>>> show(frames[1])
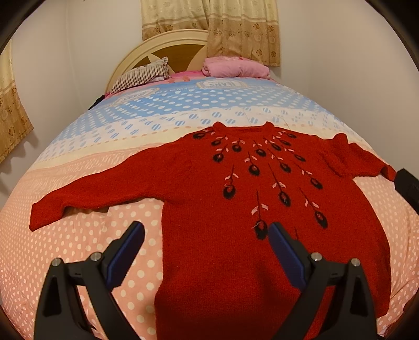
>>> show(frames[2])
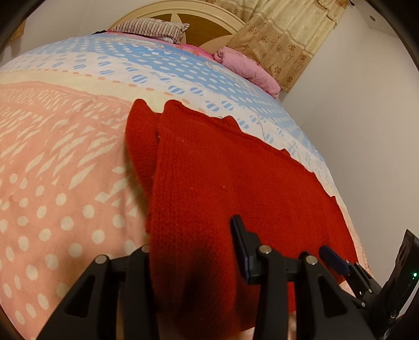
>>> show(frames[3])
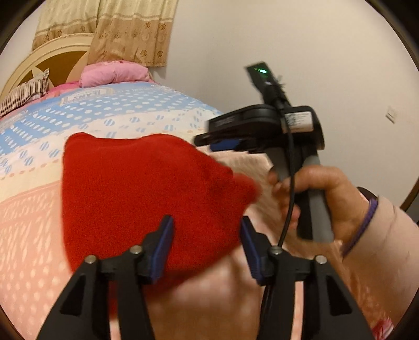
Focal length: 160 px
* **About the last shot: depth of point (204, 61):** 148.5 cm
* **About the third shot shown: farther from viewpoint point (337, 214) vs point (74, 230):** Point (337, 214)
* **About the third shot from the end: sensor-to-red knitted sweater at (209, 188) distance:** 25.2 cm
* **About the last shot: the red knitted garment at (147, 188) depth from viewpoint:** 15.4 cm
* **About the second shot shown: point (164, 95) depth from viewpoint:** 23.7 cm
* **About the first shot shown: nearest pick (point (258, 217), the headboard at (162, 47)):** Point (258, 217)
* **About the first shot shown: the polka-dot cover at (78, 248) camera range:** 18.5 cm
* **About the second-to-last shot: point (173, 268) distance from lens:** 6.7 cm
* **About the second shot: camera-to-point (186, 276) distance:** 6.8 cm
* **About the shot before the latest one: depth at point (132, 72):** 25.1 cm
